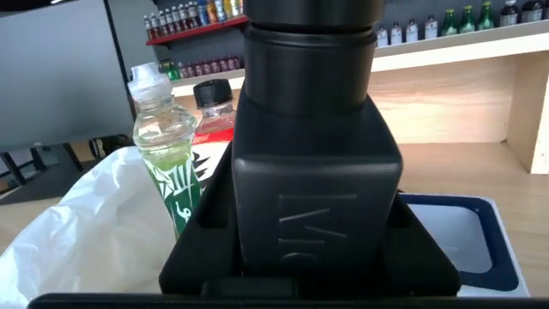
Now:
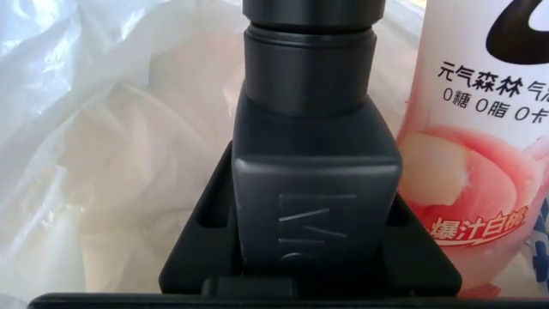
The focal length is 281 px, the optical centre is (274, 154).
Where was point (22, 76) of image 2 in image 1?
[57, 241]
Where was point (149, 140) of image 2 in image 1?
[118, 251]
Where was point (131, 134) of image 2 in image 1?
[107, 251]
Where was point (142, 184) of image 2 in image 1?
[117, 276]
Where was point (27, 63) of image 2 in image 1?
[58, 236]
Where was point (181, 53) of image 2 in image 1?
[129, 203]
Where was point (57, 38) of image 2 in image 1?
[69, 222]
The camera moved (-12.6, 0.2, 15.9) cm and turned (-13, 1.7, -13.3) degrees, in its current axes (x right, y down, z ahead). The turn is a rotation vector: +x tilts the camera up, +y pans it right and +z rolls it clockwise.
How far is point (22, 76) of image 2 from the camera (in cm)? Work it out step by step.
Same point in image 1: (57, 241)
Lens distortion: small
Corrected for the turn = (57, 241) rotated by (13, -1.7, 13.3) degrees = (42, 124)
Parallax in y = 124 - 76 = 48 px
Pixels from centre = 124 - 154 = -30 px
Depth = (focal length × move down - pixels from centre × move ahead) / parallax = (281 × 0.2 - (-30) × 15.9) / 48 = (56.2 - (-477)) / 48 = 533.2 / 48 = 11.1 cm
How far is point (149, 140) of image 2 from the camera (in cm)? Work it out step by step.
Same point in image 1: (118, 251)
Lens distortion: small
Corrected for the turn = (118, 251) rotated by (13, -1.7, 13.3) degrees = (102, 147)
Parallax in x = 102 - 149 = -47 px
Pixels from centre = 102 - 274 = -172 px
Depth = (focal length × move right - pixels from centre × move ahead) / parallax = (281 × (-12.6) - (-172) × 15.9) / (-47) = (-3540.6 - (-2734.8)) / (-47) = -805.8 / (-47) = 17.1 cm
